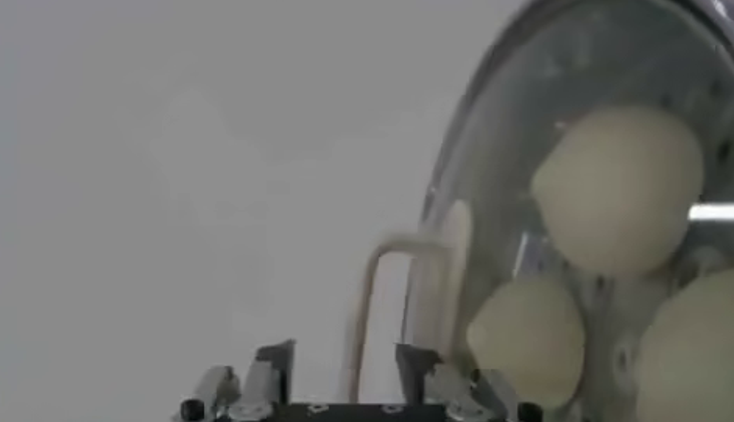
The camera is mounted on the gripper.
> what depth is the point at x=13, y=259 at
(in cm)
~50.3 centimeters
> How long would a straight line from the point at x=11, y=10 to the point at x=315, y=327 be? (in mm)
~475 millimeters
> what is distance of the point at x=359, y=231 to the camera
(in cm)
~58.3 centimeters
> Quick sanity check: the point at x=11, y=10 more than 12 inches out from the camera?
Yes
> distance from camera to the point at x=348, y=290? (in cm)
~57.5 centimeters
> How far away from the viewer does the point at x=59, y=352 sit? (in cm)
~50.6 centimeters
